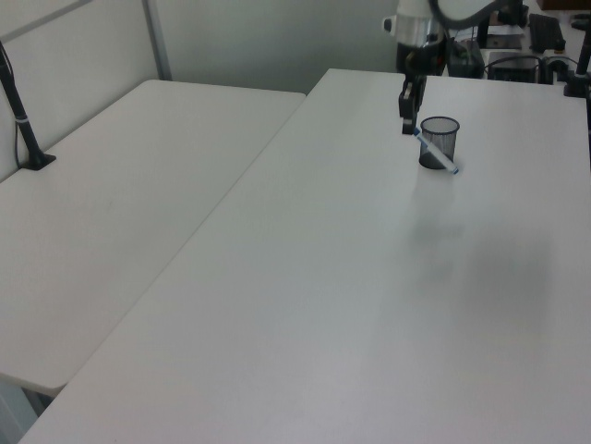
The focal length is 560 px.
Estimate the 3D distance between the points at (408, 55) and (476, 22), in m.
0.168
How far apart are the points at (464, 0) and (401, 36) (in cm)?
17.6
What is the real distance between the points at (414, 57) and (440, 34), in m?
0.058
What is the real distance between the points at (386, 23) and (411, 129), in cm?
20.7
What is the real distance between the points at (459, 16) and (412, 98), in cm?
19.4
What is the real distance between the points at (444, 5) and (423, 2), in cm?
10.8
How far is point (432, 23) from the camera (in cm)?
98.0
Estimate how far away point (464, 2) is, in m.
0.849
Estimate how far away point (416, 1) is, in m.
0.966
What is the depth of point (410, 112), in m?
1.062
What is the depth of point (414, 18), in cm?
97.9
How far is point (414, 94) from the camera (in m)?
1.059
